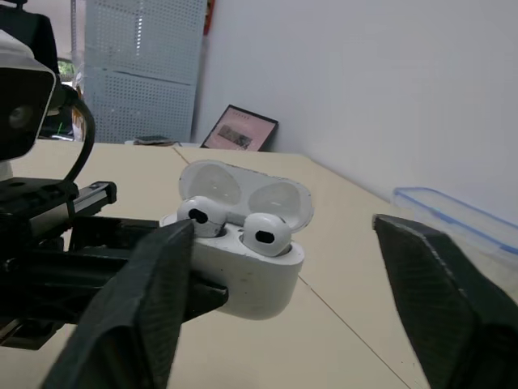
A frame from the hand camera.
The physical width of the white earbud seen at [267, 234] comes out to 1.6 centimetres.
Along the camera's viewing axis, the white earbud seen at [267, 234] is 10.7 centimetres out.
